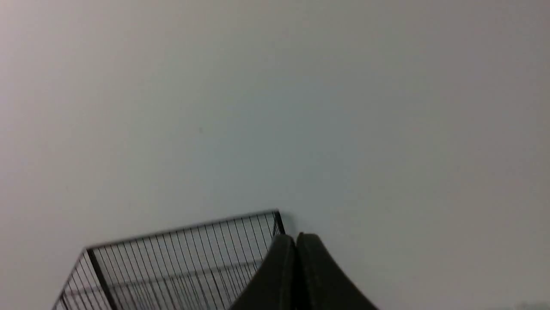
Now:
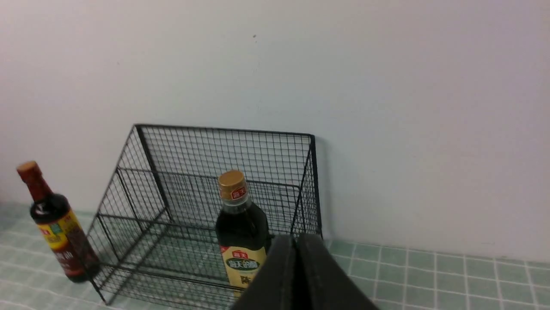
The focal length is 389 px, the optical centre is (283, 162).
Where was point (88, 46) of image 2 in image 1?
[33, 167]
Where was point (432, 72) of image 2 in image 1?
[375, 114]
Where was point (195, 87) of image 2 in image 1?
[146, 186]
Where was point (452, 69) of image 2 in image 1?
[393, 107]
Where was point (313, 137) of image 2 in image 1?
[277, 213]
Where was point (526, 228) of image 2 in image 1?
[533, 267]
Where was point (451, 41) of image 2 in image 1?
[384, 80]
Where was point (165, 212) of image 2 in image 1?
out of view
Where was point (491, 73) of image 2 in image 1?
[431, 102]
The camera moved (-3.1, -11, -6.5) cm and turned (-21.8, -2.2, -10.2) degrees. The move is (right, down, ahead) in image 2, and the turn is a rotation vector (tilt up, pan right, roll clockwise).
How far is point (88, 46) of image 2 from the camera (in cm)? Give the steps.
In image 1: (33, 167)
Lens distortion: small
Without the rotation = (33, 167) rotated by (21.8, 2.2, 10.2) degrees = (49, -33)
Disparity in y = -33 − 46 = -79 px
Pixels from centre = -33 − 162 = -195 px
Depth = (focal length × move down − pixels from centre × move ahead) / disparity = (389 × (-11) − (-195) × (-6.5)) / (-79) = (-4279 − 1267.5) / (-79) = -5546.5 / (-79) = 70.2 cm
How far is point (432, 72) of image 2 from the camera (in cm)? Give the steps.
In image 1: (375, 114)
Lens distortion: small
Without the rotation = (375, 114) rotated by (21.8, 2.2, 10.2) degrees = (426, -31)
Disparity in y = -31 − 72 = -103 px
Pixels from centre = -31 − 162 = -193 px
Depth = (focal length × move down − pixels from centre × move ahead) / disparity = (389 × (-11) − (-193) × (-6.5)) / (-103) = (-4279 − 1254.5) / (-103) = -5533.5 / (-103) = 53.7 cm
